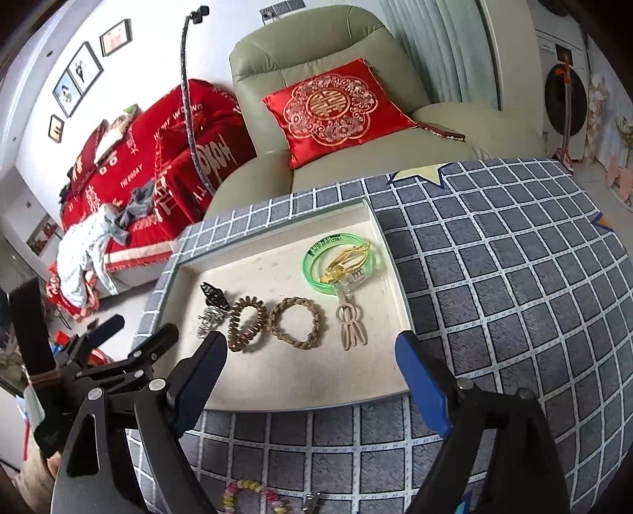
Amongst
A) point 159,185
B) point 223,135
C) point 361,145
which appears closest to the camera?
point 361,145

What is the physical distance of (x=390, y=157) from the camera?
0.53 meters

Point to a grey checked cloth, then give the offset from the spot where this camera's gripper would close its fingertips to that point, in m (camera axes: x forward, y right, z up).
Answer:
[495,277], offset (0.054, 0.176, 0.029)

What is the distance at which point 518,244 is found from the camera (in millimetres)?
189

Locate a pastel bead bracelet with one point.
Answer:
[253,492]

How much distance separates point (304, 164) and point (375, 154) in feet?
0.76

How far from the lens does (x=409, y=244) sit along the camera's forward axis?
24.6cm

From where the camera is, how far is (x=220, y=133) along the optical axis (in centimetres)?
99.6

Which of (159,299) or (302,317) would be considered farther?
(159,299)

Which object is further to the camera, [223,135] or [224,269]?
[223,135]

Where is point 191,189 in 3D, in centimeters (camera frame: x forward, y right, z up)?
(75.6, -41.9, 28.6)

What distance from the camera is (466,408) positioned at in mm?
58

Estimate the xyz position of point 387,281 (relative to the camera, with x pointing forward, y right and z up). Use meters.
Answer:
(0.227, 0.074, -0.011)

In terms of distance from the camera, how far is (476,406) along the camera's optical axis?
0.188 feet

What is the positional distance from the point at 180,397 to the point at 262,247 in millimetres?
262

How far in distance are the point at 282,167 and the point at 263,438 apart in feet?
2.37

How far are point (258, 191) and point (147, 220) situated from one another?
73.8cm

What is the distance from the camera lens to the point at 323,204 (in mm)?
348

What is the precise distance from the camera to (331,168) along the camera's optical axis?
0.61 meters
